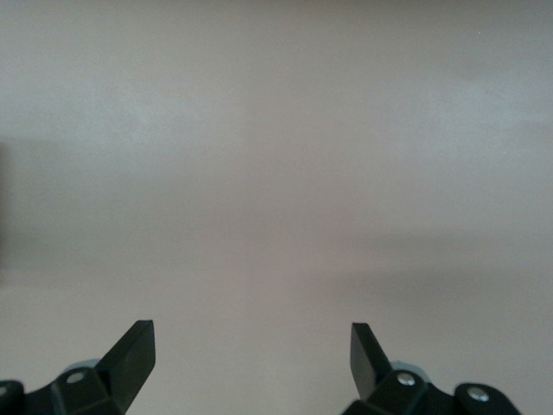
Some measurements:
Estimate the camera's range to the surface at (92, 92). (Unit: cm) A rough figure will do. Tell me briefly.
52cm, roughly.

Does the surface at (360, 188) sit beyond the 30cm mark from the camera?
yep

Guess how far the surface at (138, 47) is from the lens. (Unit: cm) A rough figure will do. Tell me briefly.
Depth: 51cm.

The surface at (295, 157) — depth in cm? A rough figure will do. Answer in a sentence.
It's roughly 53cm from the lens.

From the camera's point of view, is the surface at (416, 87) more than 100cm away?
nope

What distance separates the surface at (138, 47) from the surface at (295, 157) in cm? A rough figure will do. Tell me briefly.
Close to 29cm.

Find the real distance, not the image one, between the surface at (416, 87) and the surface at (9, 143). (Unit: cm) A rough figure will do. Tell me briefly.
Roughly 65cm in a straight line.

